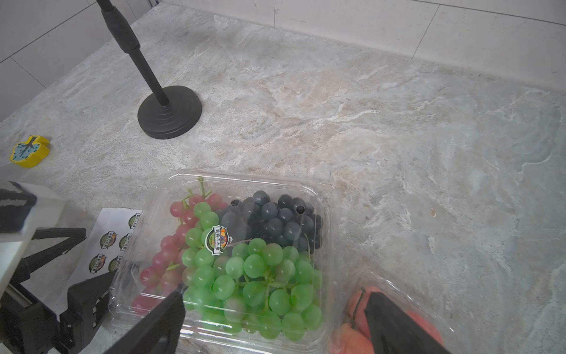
**Question:** Give the sideways, vertical and forward/back distances from the fingertips to the black microphone stand at x=169, y=111. I need it in metres. Just the number. Use signs: + is right and up and forward.
**Answer:** (-0.191, 0.044, 0.312)

**Question:** Does the hand's line of travel pass the large grape box at x=252, y=261 at a distance of 0.02m or less? Answer yes or no.
**Answer:** No

**Question:** How far ahead, along the approach direction, is the large grape box at x=252, y=261 from the gripper fingers? I need it in metres. Just the number.
**Answer:** 0.069

